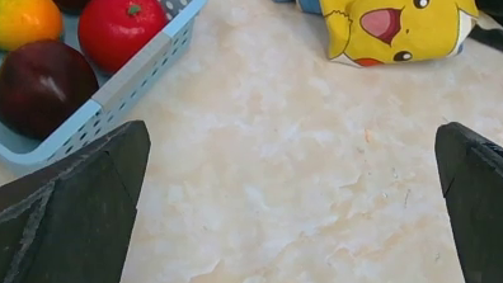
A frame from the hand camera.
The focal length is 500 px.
> If you covered the right half of this photo with your hand, would most of the food seen at (x=17, y=20) still be visible?
Yes.
> Trimming the picture from its left side, which would disappear sooner: the yellow cartoon plush seen at (x=391, y=8) or the food seen at (x=17, y=20)?
The food.
